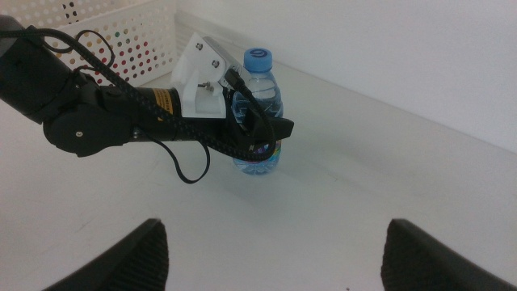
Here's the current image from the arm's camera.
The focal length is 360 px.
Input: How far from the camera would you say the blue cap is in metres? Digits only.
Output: 0.402
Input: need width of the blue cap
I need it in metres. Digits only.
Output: 0.030
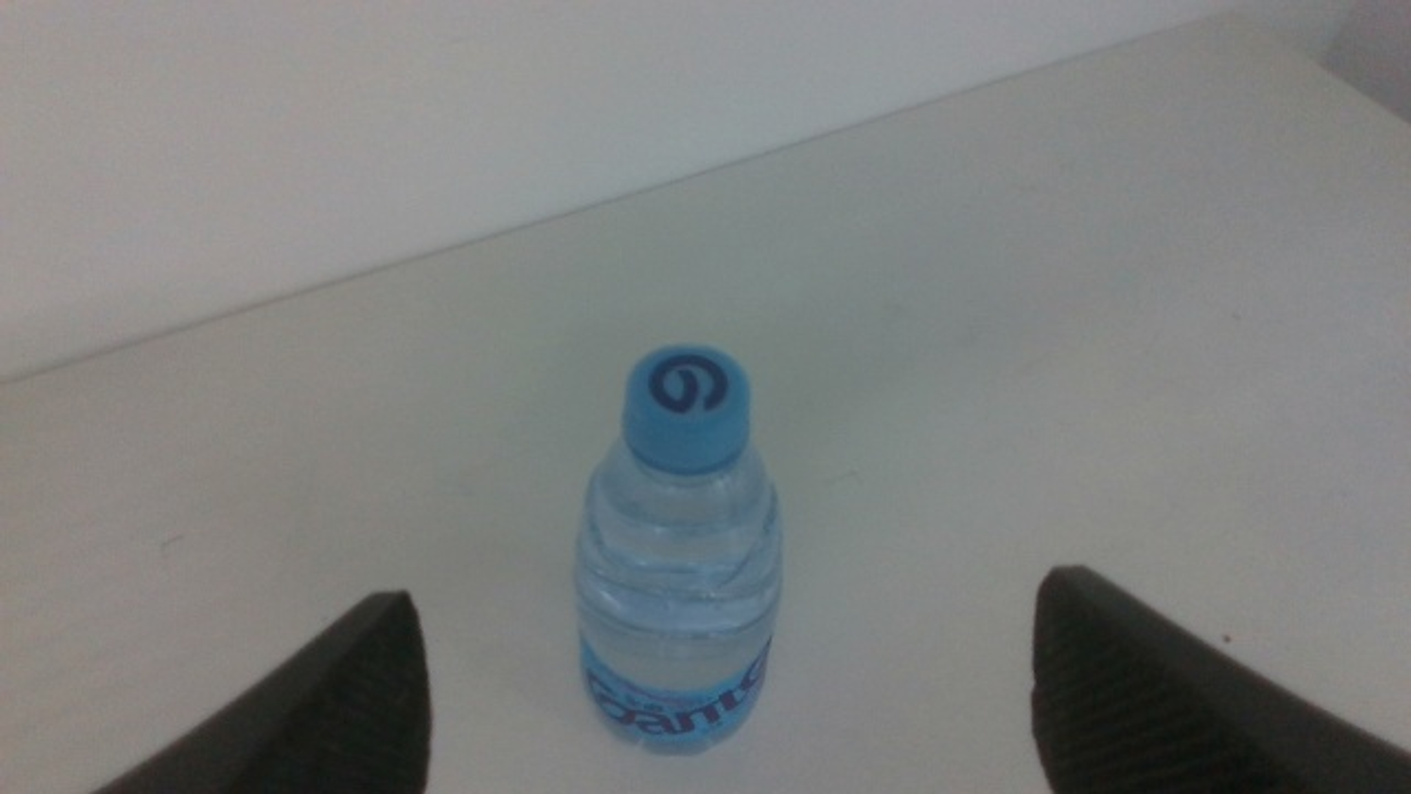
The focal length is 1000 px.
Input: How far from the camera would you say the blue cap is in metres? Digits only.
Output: 0.256
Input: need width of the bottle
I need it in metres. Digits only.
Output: 0.061
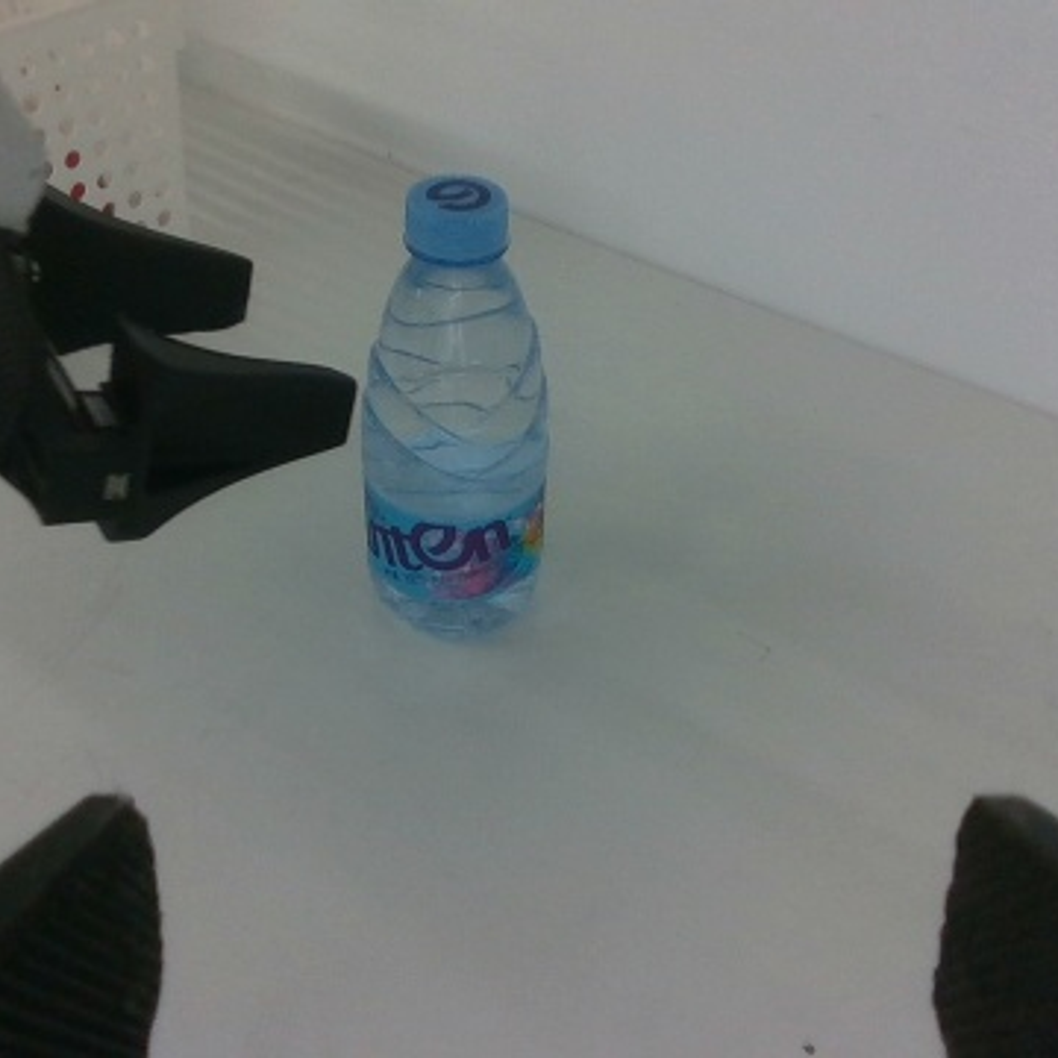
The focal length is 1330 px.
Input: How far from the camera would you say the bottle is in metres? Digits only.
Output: 0.425
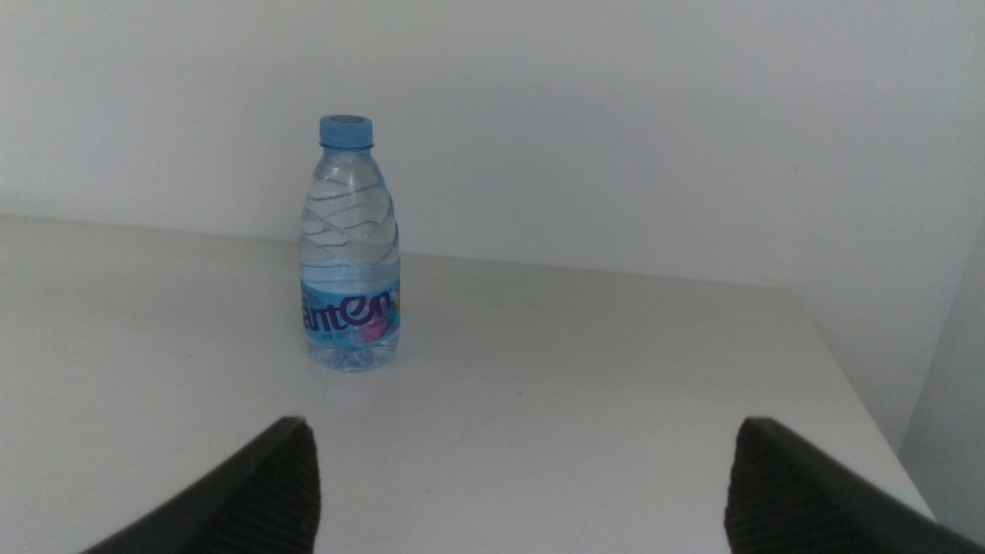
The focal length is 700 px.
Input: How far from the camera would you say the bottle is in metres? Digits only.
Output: 0.444
